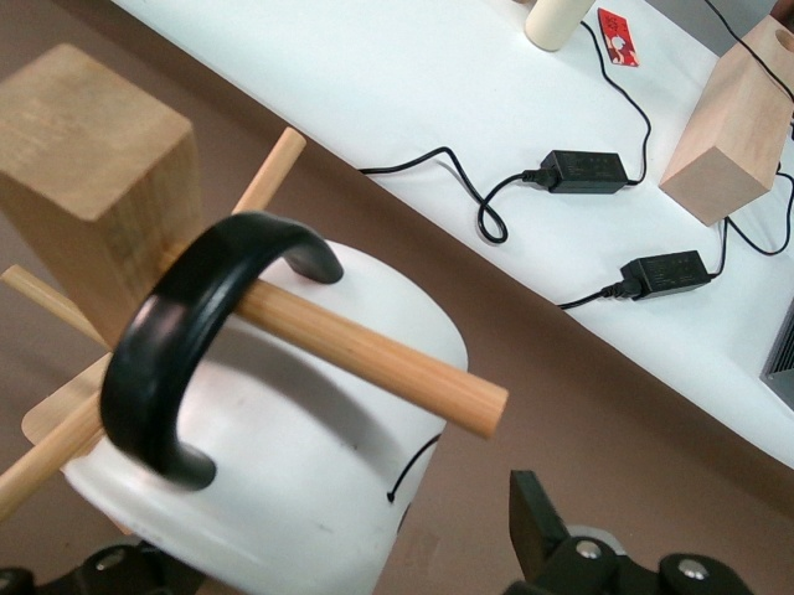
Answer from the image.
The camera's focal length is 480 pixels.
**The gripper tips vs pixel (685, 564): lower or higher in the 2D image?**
In the 2D image, the gripper tips appear higher than pixel (685, 564).

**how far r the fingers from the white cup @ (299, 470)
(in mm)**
Right now, the white cup @ (299, 470) is 59mm from the gripper tips.

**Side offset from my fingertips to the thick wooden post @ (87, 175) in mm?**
In the left-right direction, the thick wooden post @ (87, 175) is displaced from the claw by 38mm to the left.

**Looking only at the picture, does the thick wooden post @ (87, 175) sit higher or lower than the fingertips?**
The thick wooden post @ (87, 175) is higher in the picture.

